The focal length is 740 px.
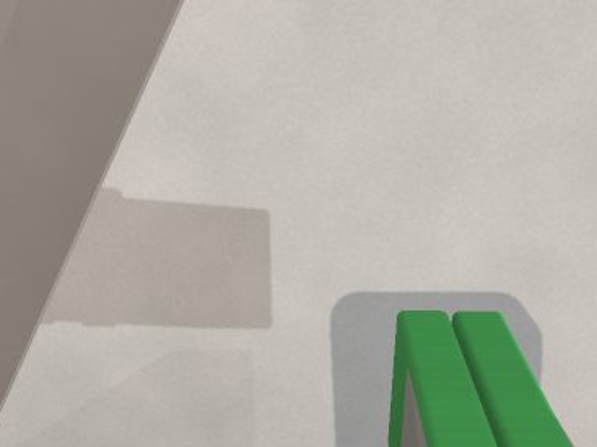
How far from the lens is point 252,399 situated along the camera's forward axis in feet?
0.529

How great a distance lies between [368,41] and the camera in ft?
0.447

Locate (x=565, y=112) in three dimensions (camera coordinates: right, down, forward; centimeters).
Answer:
(5.1, -2.1, 14.0)

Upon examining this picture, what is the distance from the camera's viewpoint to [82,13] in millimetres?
197

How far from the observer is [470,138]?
0.142 meters

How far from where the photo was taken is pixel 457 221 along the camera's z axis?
0.484 feet

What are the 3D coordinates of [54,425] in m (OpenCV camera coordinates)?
(-0.054, 0.044, 0.164)

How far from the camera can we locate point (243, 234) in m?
0.149

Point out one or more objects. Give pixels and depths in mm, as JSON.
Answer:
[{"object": "box", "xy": [425, 160], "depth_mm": 143}]

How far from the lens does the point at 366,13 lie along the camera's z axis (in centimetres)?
13.5

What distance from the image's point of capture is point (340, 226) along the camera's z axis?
0.148 m
